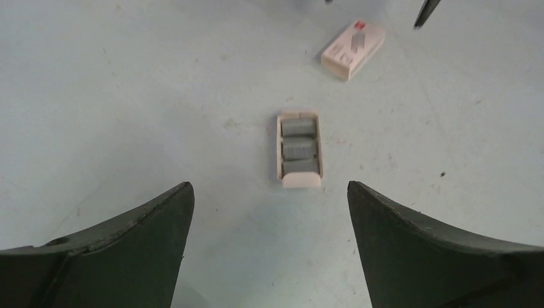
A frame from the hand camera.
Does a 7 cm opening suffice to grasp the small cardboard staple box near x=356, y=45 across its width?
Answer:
Yes
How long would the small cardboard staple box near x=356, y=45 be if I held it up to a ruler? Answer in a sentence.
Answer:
I'd guess 6 cm.
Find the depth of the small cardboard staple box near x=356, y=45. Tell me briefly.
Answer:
About 24 cm from the camera.
